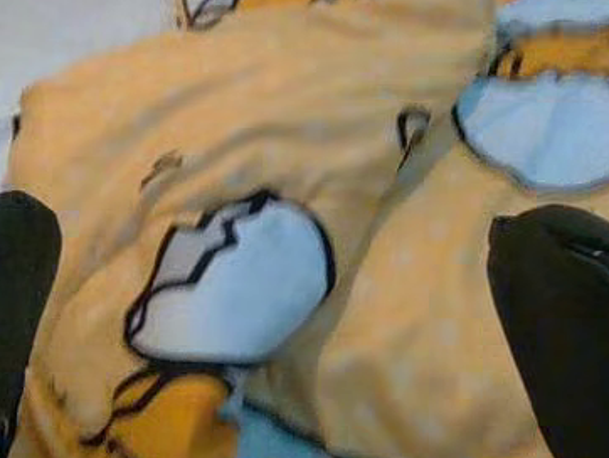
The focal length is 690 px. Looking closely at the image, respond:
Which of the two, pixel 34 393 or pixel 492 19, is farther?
pixel 492 19

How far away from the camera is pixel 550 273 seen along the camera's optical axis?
9.1cm

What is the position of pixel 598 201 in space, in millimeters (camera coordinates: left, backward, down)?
(-149, -367, -15)

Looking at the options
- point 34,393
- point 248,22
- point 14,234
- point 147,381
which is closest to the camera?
point 14,234

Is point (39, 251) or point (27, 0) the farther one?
point (27, 0)

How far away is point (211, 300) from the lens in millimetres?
307

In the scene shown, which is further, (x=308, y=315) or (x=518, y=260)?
(x=308, y=315)

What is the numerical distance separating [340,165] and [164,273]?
0.361 ft

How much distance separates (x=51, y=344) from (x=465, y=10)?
345mm

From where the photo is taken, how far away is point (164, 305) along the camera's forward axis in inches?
12.29

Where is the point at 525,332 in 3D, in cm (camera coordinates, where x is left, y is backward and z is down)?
(-3.0, -9.7, 1.4)

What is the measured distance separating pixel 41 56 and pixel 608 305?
2.149 ft

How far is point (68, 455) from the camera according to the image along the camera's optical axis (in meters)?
0.35

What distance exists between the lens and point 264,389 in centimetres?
34.8

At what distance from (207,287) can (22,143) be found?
203mm

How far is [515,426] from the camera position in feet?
1.01

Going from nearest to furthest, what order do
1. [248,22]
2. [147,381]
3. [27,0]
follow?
[147,381]
[248,22]
[27,0]

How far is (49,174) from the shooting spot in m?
0.40

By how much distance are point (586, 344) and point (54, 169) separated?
36.7 cm

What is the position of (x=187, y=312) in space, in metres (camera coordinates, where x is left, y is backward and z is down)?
(0.052, -0.305, 0.038)

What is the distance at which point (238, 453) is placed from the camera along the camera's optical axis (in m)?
0.32

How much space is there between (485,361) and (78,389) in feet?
0.63

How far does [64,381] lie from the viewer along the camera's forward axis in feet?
1.10
